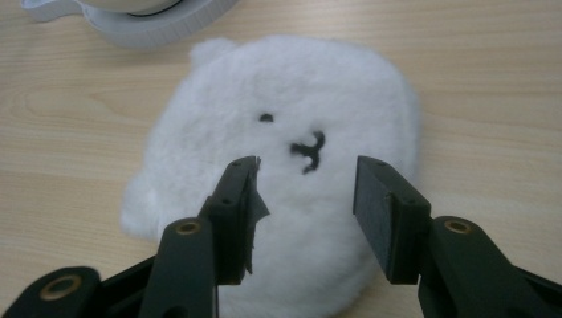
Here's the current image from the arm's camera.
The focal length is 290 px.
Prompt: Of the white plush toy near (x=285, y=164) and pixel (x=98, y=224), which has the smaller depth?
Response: white plush toy near (x=285, y=164)

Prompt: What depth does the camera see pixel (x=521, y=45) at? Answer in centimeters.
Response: 16.0

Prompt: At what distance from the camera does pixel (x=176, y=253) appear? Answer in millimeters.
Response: 59

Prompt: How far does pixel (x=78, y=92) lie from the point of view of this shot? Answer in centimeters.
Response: 23.5

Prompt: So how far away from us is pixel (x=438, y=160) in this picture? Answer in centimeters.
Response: 14.3

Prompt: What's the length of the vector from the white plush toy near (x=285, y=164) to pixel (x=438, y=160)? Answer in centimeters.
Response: 7.6

